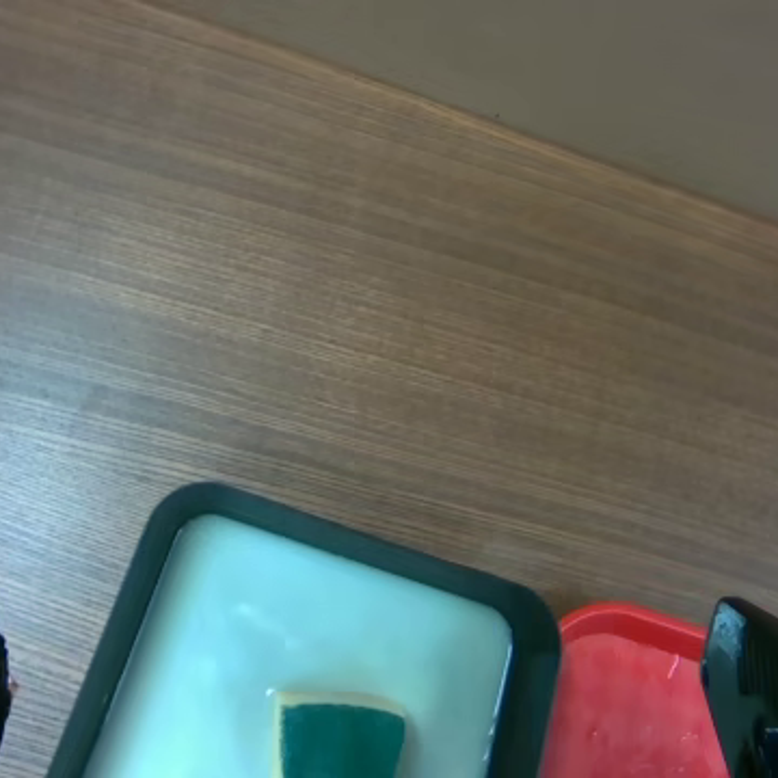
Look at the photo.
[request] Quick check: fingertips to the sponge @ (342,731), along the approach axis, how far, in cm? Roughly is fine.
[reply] The gripper's remaining advance to be level with the sponge @ (342,731) is 13 cm.
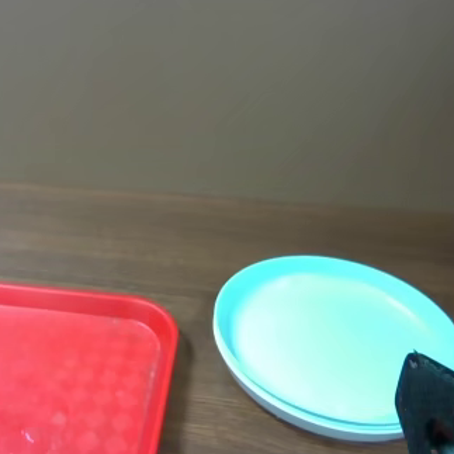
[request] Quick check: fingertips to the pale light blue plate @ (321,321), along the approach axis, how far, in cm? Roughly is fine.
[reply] The gripper's remaining advance to be level with the pale light blue plate @ (321,321) is 24 cm.
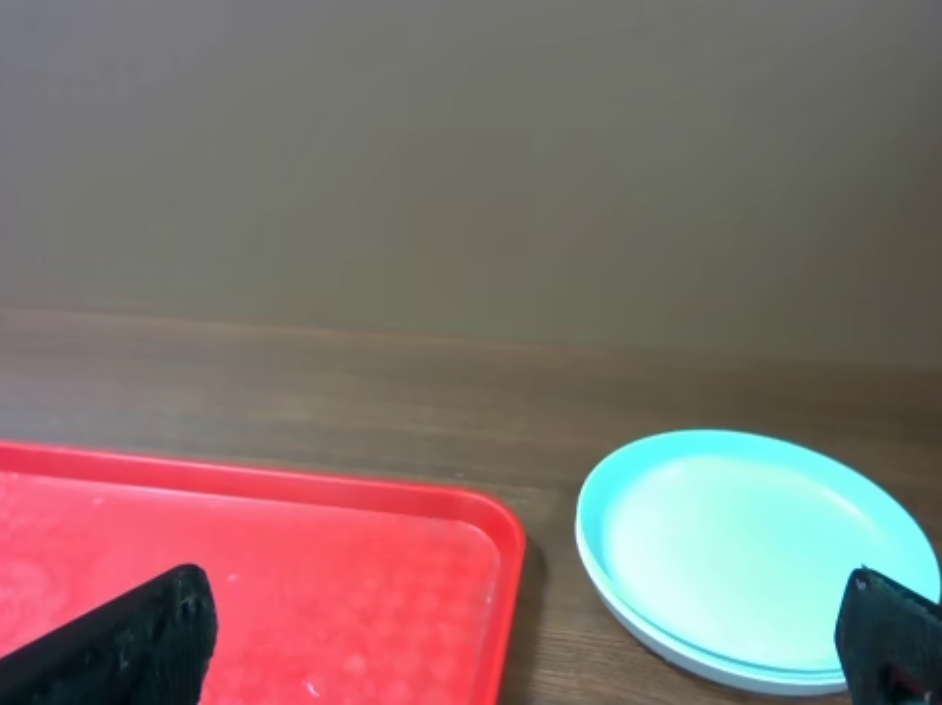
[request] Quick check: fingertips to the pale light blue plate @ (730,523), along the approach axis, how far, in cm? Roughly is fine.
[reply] The gripper's remaining advance to be level with the pale light blue plate @ (730,523) is 24 cm.
